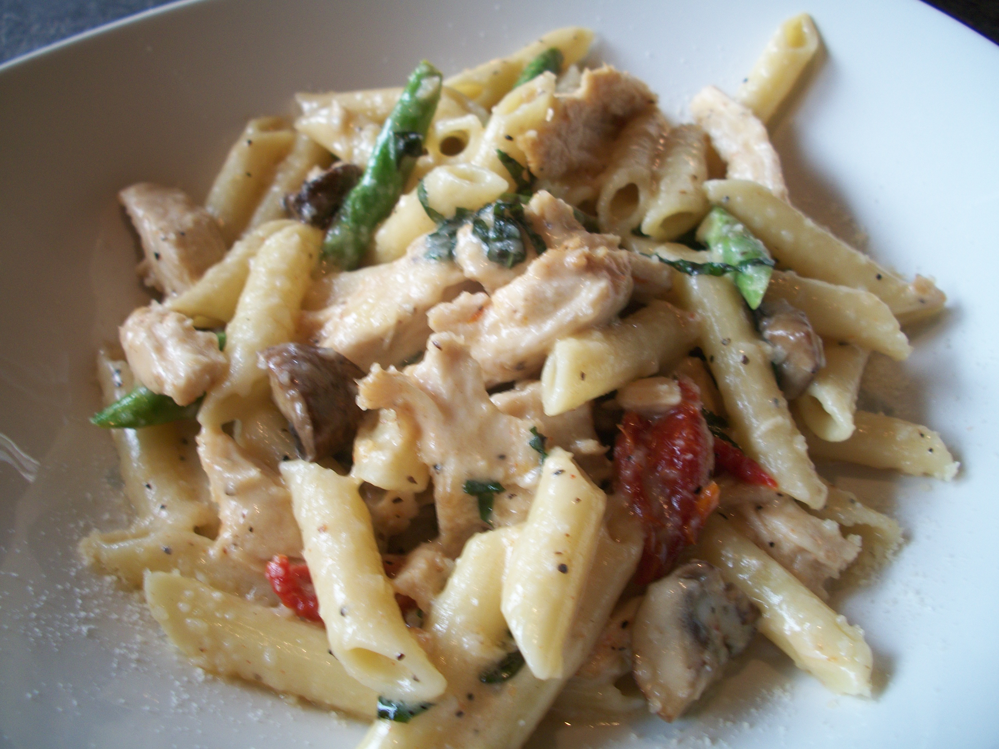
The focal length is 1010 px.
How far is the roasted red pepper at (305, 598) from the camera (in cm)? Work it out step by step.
Opposite edges: (264, 570), (420, 622)
Physical size ~ 2.8 cm
Size in pixels = sqrt((420 - 264)**2 + (622 - 570)**2) = 164 px
Depth = focal length * physical size / size in pixels = 1010 * 2.8 / 164 = 17.2 cm
